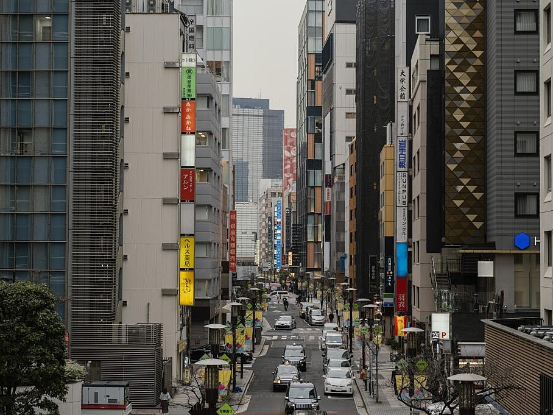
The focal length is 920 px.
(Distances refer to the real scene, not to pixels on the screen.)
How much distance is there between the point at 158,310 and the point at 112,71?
1664 centimetres

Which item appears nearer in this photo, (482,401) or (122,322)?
(482,401)

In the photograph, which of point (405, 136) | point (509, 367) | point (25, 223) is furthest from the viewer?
point (405, 136)

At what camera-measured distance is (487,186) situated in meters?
58.0

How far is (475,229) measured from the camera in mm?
58276

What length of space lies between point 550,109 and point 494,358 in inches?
419

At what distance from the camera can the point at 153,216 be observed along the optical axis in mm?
59722

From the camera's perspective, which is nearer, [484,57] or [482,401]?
[482,401]

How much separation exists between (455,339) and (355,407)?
6.51 m

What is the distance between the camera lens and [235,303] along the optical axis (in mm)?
59711

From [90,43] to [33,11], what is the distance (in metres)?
3.47

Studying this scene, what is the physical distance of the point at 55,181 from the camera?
159 feet

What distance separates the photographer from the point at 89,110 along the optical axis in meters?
48.8

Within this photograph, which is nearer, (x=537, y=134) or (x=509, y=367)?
(x=509, y=367)

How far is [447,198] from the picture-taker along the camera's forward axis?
59195mm

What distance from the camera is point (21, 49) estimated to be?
160 feet

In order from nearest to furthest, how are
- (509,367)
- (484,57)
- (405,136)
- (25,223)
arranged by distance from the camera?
(509,367)
(25,223)
(484,57)
(405,136)

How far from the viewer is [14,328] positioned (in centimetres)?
3162

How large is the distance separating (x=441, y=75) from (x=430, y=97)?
66.1 inches

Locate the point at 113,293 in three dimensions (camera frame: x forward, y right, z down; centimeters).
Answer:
(4848, -859, 453)

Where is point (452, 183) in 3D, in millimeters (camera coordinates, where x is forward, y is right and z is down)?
(59161, 11380, -1533)

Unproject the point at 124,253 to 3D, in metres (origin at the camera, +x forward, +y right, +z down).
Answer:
(59.64, -9.86, 2.96)

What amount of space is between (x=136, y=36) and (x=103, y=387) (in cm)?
2873
